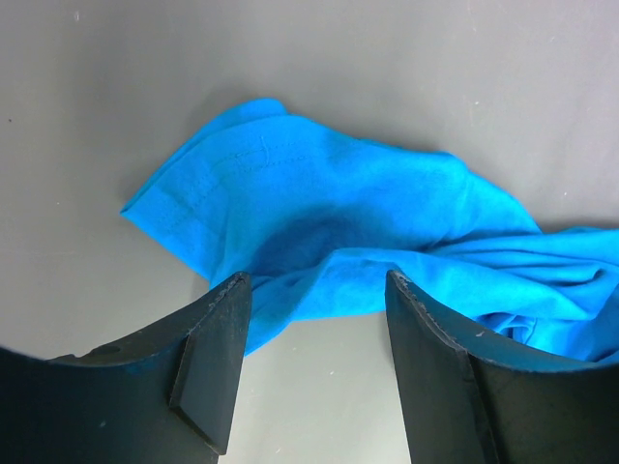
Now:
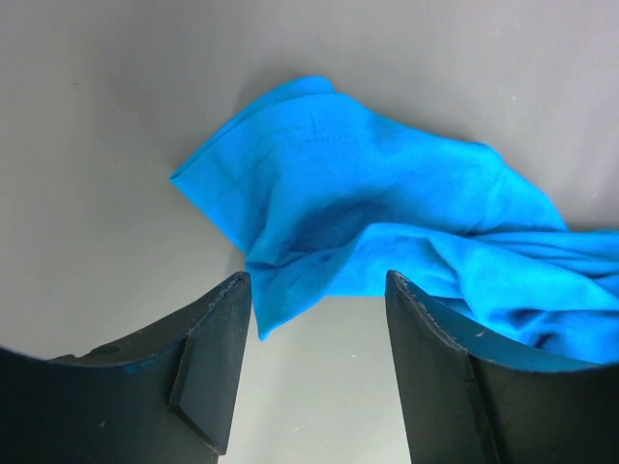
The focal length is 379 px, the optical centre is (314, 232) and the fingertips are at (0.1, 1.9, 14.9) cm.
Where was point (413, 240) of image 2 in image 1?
[381, 264]
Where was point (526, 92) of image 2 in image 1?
[488, 96]
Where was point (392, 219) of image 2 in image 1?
[358, 237]
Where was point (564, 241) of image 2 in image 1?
[537, 244]
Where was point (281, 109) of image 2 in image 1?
[230, 135]
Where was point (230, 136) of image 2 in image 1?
[181, 164]
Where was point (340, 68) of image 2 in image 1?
[293, 85]
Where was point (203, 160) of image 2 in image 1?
[154, 191]
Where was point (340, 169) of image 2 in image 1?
[298, 191]
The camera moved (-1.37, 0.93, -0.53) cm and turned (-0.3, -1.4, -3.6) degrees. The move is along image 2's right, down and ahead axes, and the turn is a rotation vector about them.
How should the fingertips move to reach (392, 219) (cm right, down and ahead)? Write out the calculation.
Match in image 1: (358, 237)
Lens distortion: small
Without the rotation = (358, 237) rotated by (0.3, 1.4, 3.6) degrees = (367, 238)
Disparity in x = 367 - 392 = -25 px
Pixels from centre = 367 - 314 = 53 px
Depth = (focal length * move right - pixels from centre * move ahead) / disparity = (379 * (-1.37) - 53 * (-0.53)) / (-25) = (-519.23 - (-28.09)) / (-25) = -491.14 / (-25) = 19.6 cm
Right of the camera = (x - centre x) * depth / focal length = (392 - 314) * 19.6 / 379 = 4.0 cm
Down from the camera = (y - centre y) * depth / focal length = (219 - 232) * 19.6 / 379 = -0.7 cm
From the fingertips = (right, down, depth) - fingertips = (4.0, -0.7, 19.6) - (0.1, 1.9, 14.9) = (3.9, -2.6, 4.7) cm
Between the fingers? no
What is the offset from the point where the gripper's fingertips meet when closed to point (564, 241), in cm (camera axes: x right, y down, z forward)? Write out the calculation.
Match in image 1: (537, 244)
Lens distortion: small
Without the rotation = (537, 244) rotated by (0.3, 1.4, 3.6) degrees = (548, 257)
Disparity in x = 548 - 564 = -16 px
Pixels from centre = 548 - 314 = 234 px
Depth = (focal length * move right - pixels from centre * move ahead) / disparity = (379 * (-1.37) - 234 * (-0.53)) / (-16) = (-519.23 - (-124.02)) / (-16) = -395.21 / (-16) = 24.7 cm
Right of the camera: about 16.5 cm
Down from the camera: about 0.6 cm
From the fingertips = (right, down, depth) - fingertips = (16.5, 0.6, 24.7) - (0.1, 1.9, 14.9) = (16.4, -1.3, 9.8) cm
Between the fingers? no
